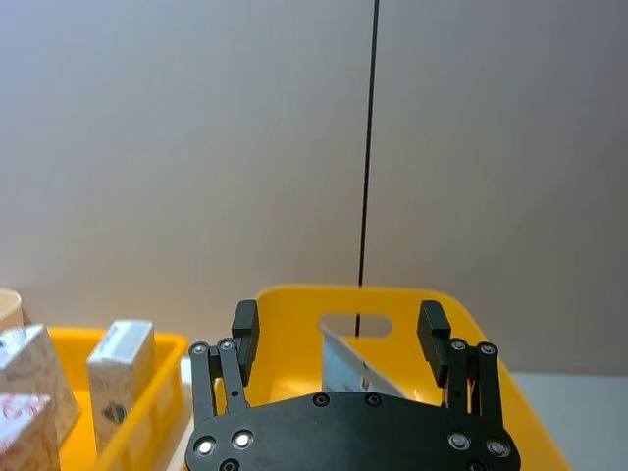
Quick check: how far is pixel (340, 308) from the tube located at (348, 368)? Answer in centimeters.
21.1 cm
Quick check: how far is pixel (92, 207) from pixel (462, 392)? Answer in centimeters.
42.7 cm
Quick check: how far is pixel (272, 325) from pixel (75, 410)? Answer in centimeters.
20.4 cm
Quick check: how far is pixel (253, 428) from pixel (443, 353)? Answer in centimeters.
7.7 cm
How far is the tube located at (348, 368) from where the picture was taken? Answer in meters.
0.198 m
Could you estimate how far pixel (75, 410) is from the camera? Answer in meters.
0.367 m
